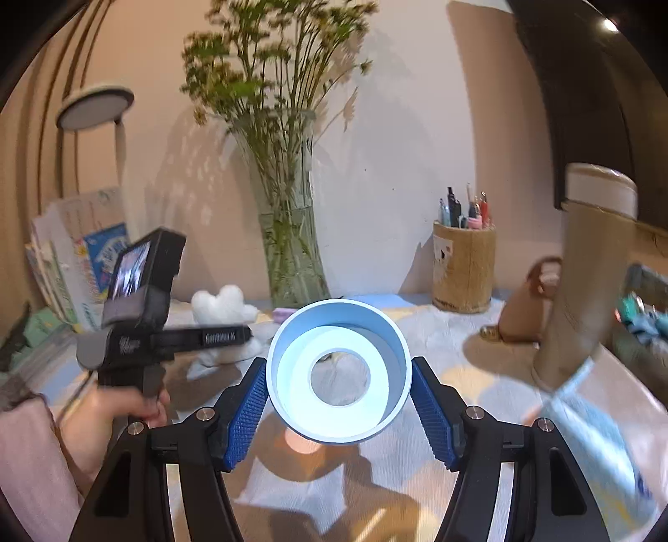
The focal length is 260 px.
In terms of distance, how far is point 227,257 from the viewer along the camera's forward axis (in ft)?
1.418

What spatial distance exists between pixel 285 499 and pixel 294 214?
31.4 centimetres

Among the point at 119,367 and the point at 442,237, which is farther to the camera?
the point at 442,237

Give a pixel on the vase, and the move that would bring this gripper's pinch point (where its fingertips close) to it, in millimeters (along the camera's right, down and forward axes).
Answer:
[288,250], offset (-64, -90, 215)

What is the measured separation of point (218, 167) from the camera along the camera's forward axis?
1.187 ft

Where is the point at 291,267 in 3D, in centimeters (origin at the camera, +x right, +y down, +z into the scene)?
(-6.0, -3.1, 34.9)

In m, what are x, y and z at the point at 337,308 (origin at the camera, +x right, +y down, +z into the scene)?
(0.001, 0.009, 0.125)

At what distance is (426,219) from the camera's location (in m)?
0.364

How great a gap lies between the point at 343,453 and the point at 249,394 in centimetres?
9.8

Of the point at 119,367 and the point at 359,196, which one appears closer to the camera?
the point at 119,367

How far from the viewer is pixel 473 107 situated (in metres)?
0.276

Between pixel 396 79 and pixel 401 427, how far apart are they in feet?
1.397

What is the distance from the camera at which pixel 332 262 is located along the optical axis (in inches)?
16.14

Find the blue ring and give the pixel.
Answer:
(338, 371)

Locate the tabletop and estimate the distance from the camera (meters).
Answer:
(439, 329), 0.279 meters

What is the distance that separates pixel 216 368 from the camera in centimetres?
24.7

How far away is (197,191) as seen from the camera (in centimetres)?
38.1

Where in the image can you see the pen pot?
(464, 267)

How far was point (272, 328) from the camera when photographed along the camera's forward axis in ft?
1.026

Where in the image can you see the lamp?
(94, 104)

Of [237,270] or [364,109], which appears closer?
[364,109]

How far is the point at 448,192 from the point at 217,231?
0.378m
